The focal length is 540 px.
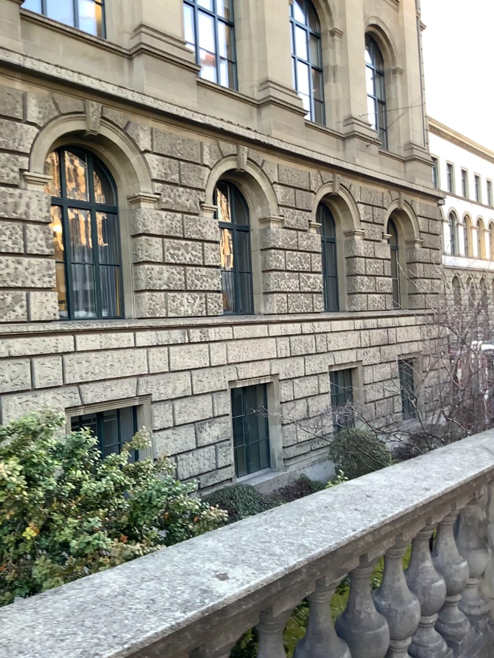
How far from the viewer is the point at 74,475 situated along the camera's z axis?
7.17ft

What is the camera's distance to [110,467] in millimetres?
2391

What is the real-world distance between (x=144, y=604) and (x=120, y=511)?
1.14 m

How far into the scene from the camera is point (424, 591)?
7.86ft

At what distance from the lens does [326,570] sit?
174 cm

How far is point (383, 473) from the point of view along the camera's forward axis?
92.4 inches

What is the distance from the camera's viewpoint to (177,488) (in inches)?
97.0

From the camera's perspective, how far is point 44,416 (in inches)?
88.0

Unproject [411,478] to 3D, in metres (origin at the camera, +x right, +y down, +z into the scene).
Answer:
(0.67, 0.64, 2.21)

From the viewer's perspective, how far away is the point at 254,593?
4.62ft

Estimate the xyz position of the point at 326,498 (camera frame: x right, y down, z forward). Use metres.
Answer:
(0.28, 0.62, 1.92)

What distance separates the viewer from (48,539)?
2006 mm

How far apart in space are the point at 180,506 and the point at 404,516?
0.99 m

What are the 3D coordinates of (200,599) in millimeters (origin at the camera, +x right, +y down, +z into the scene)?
(-102, 629, 1234)

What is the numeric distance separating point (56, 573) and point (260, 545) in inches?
35.0
